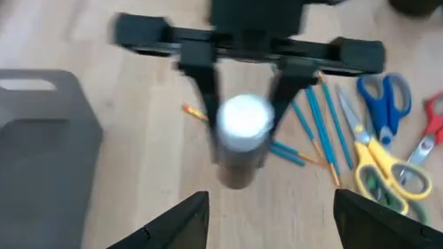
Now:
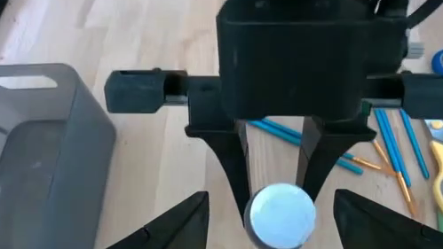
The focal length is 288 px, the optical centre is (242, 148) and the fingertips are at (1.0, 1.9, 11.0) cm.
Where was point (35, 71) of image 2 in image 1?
[35, 75]
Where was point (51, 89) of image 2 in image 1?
[48, 92]
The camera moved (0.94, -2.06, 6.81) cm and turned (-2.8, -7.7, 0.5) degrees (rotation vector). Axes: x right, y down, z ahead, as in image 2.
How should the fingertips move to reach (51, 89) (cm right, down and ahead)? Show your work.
In image 1: (48, 92)
Lens distortion: small
Corrected for the turn = (48, 92) rotated by (2.8, 7.7, -0.5) degrees = (98, 83)
Disparity in x = 98 - 51 = 47 px
Pixels from centre = 98 - 242 = -144 px
Depth = (focal length * move right - pixels from centre * move ahead) / disparity = (288 * 0.94 - (-144) * 6.81) / 47 = (270.72 - (-980.64)) / 47 = 1251.36 / 47 = 26.6 cm
Right of the camera ≈ -17.9 cm
Down from the camera ≈ -5.5 cm
Offset = (right, down, depth) - fingertips = (-17.9, -5.5, 26.6) - (1.0, 1.9, 11.0) = (-18.9, -7.4, 15.6) cm
Is that point where the fingertips would close? no
